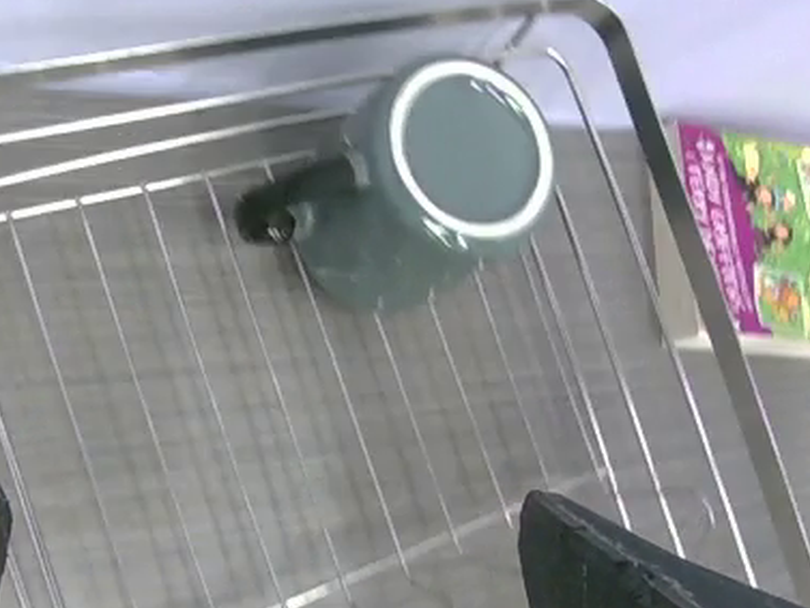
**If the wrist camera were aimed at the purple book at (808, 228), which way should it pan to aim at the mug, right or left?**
left

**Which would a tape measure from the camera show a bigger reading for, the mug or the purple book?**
the purple book

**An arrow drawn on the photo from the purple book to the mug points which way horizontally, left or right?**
left

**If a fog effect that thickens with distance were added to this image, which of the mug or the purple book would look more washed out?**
the purple book

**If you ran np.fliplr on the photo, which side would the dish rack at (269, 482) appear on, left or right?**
right

